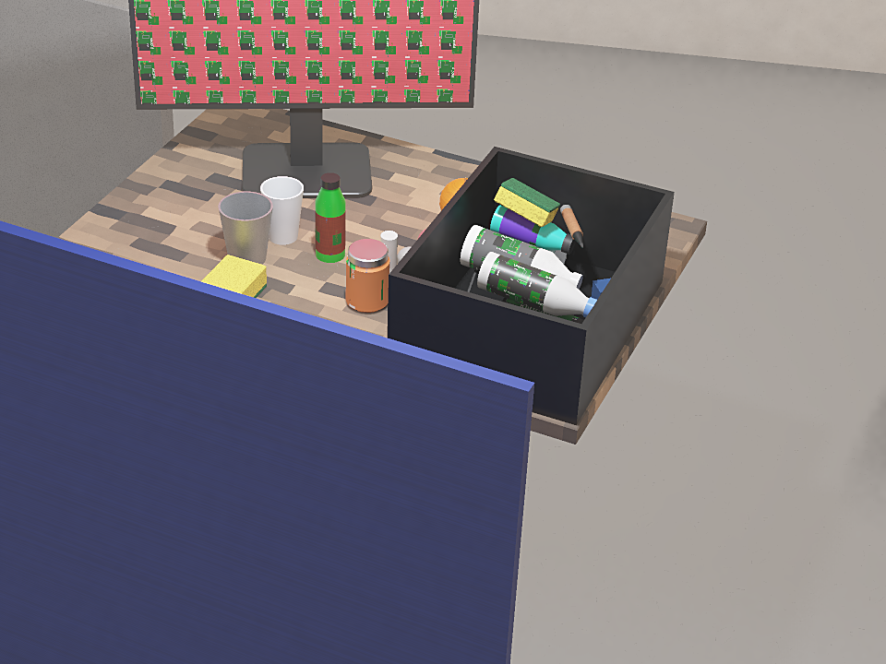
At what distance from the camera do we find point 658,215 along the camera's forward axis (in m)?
2.72

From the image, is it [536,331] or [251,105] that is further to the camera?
[251,105]

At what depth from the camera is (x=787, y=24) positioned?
5.00 m

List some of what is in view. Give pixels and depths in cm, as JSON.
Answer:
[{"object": "bottle", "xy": [532, 287], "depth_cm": 259.7}, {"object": "jar", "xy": [367, 275], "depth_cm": 272.8}]

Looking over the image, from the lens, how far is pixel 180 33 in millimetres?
2919

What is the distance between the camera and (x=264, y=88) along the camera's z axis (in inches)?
117.78

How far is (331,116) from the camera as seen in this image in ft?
15.54

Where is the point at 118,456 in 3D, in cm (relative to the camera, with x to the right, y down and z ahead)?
(-47.3, 18.1, 262.0)

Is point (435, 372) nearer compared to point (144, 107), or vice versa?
point (435, 372)

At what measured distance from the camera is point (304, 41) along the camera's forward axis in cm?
294.5

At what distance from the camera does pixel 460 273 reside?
283.8cm

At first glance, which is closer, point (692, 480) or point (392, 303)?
point (392, 303)

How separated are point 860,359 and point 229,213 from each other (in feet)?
5.57

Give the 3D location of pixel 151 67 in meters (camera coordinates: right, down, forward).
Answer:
(-0.478, -0.434, 2.952)

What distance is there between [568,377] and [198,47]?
879mm

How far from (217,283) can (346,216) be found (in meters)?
0.32

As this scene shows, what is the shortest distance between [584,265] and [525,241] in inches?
6.08

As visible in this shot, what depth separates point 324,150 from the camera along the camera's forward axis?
10.305ft
